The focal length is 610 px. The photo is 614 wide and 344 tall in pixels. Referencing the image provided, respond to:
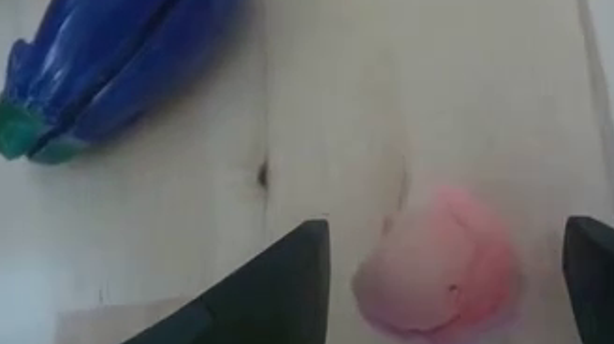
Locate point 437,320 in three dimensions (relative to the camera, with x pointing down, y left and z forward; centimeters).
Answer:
(2.7, -2.4, 11.2)

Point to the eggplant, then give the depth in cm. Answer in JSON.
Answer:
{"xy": [131, 19], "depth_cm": 13.1}

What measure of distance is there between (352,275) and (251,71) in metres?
0.055

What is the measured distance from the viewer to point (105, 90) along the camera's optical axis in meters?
0.137

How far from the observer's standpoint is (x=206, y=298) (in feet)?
0.255

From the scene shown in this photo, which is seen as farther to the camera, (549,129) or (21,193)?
(21,193)

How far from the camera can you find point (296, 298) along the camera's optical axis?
0.082 meters

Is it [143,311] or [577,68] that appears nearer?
[577,68]

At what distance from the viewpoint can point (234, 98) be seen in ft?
0.493

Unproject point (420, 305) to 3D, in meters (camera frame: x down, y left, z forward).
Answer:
(0.025, -0.021, 0.113)

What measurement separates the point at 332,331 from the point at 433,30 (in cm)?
7.0

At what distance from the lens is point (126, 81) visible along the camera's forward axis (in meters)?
0.136

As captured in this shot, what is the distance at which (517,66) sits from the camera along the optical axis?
0.417 ft

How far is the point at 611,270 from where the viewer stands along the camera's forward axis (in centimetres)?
8.2

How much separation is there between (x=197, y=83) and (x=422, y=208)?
65 mm

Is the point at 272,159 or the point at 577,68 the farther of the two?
the point at 272,159

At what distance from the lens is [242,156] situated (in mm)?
147
